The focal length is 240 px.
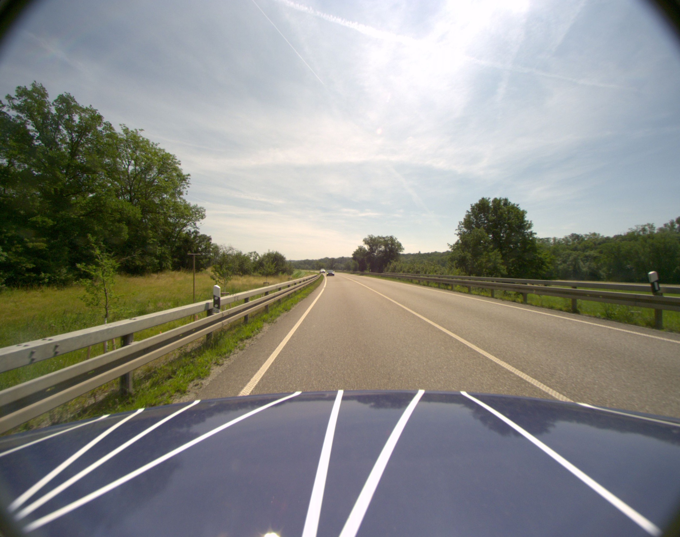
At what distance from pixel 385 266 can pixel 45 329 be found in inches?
1865

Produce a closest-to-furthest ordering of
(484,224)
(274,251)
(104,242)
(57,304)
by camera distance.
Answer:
(57,304), (104,242), (484,224), (274,251)

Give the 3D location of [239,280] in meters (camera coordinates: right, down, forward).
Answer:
(-19.53, 1.70, 45.83)

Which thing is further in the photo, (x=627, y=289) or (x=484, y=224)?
(x=484, y=224)

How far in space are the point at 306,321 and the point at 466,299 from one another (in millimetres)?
7976

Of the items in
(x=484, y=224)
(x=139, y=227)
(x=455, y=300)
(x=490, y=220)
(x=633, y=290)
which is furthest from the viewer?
(x=484, y=224)

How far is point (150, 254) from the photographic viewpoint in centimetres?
3646

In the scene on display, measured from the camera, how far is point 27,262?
2074 centimetres

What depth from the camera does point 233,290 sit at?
30.2 meters

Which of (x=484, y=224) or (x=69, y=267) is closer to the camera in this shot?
(x=69, y=267)

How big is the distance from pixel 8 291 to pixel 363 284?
99.8ft

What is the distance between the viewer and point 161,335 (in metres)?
3.58

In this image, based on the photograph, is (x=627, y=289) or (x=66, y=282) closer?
(x=627, y=289)

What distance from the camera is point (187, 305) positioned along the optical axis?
22.2 m

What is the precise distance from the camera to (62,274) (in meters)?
23.3

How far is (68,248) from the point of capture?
944 inches

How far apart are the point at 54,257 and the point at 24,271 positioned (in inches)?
95.0

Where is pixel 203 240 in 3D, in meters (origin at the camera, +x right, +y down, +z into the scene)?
(-27.68, -6.27, 48.14)

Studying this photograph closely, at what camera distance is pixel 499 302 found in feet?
34.0

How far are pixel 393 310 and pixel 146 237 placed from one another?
137 ft

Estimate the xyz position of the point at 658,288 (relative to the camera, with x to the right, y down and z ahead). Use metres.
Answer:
(7.53, 0.41, 5.66)

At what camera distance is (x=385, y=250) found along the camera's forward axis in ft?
177

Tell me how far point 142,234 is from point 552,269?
7440cm
